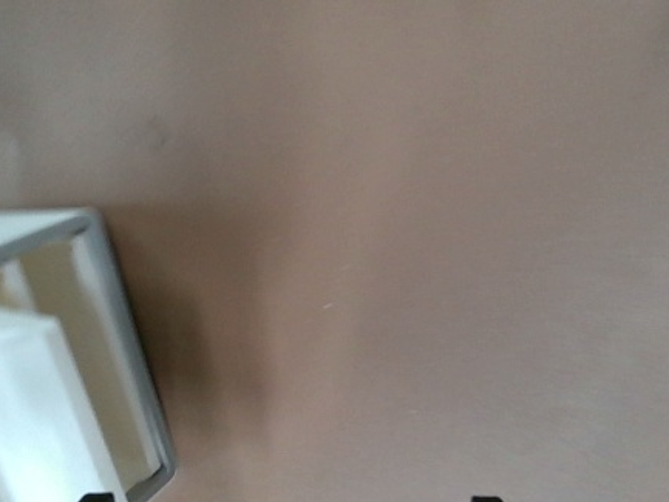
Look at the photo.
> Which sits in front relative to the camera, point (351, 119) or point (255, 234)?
point (351, 119)
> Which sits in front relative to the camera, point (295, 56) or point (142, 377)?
point (295, 56)
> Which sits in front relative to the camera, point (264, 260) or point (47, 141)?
point (264, 260)
